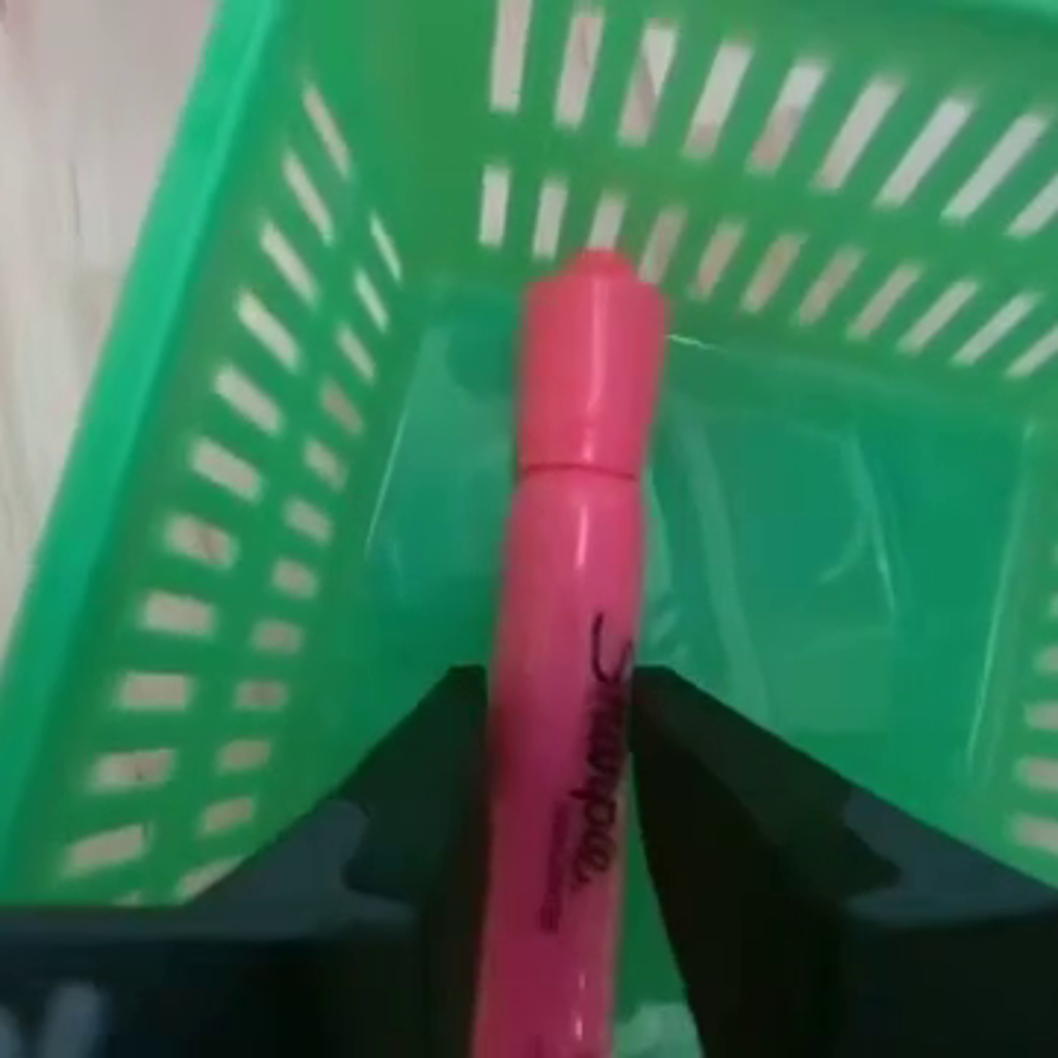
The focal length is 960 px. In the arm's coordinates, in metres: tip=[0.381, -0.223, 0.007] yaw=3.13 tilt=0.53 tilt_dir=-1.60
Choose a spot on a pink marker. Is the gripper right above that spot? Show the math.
Pink marker: pixel (583, 592)
Spot straight below the gripper: (558, 696)
Offset right in the picture ≈ 0.001 m
Offset up in the picture ≈ 0.010 m
Picture right, in the arm's axes = (cos(yaw), sin(yaw)) = (cos(3.13), sin(3.13)) = (-1.000, 0.012)
Picture up, in the arm's axes = (-sin(yaw), cos(yaw)) = (-0.012, -1.000)
Move = offset right × picture right + offset up × picture up = 0.001 × (-1.000, 0.012) + 0.010 × (-0.012, -1.000) = (-0.001, -0.010) m
Target = tip + move = (0.381, -0.223) + (-0.001, -0.010) = (0.380, -0.233) m
Length of the move = √((-0.001)² + (-0.010)²) = 0.010 m
Lined up (within 0.02 m)? 0.010 < 0.02, so yes
